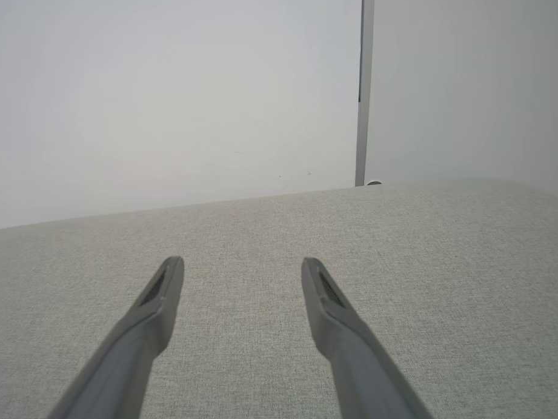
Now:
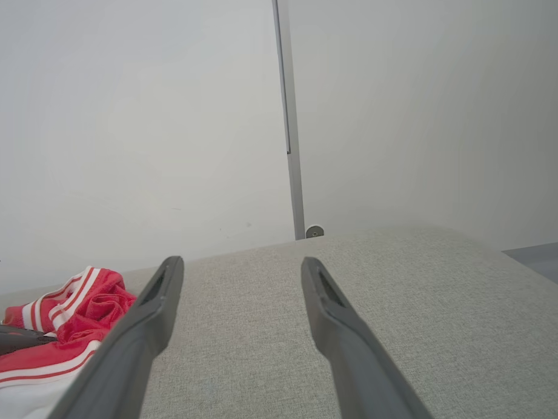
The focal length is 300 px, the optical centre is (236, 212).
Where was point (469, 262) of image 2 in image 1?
[550, 208]
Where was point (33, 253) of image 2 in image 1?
[106, 184]
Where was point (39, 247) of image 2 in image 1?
[112, 179]
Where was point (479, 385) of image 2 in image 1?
[557, 302]
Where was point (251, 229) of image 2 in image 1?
[310, 177]
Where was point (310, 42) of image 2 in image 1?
out of view
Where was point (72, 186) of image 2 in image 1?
[145, 122]
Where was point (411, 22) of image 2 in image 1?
out of view
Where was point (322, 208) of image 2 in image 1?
[385, 160]
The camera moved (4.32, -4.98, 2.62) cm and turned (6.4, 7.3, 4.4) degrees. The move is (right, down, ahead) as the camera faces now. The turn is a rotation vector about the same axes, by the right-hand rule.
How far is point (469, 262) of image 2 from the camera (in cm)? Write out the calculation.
Same point in image 1: (550, 208)
Lens distortion: too large to triangulate
Depth ≈ 33.8 cm
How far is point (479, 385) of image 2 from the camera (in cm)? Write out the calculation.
Same point in image 1: (557, 302)
Lens distortion: too large to triangulate
Depth ≈ 20.5 cm
